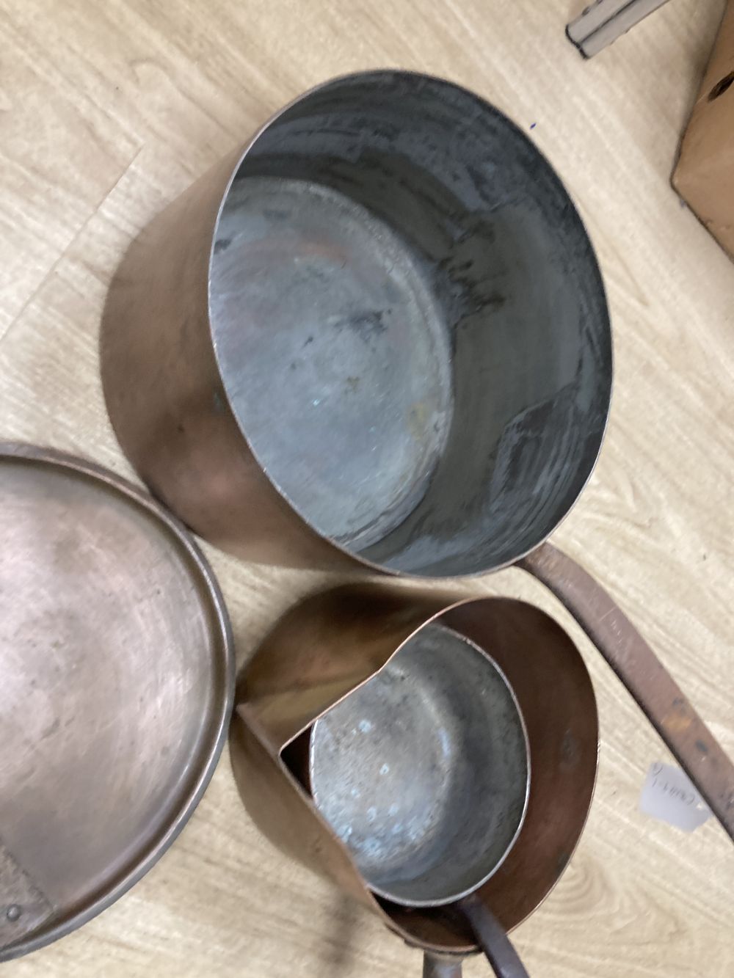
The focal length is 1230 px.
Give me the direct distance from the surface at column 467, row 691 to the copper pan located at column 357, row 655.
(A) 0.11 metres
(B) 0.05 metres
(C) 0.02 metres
A
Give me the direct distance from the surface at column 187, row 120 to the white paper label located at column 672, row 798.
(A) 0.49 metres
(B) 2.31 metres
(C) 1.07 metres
A
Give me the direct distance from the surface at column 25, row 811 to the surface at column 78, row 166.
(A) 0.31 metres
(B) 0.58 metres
A
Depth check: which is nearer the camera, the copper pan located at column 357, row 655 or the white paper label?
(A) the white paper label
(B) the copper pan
B
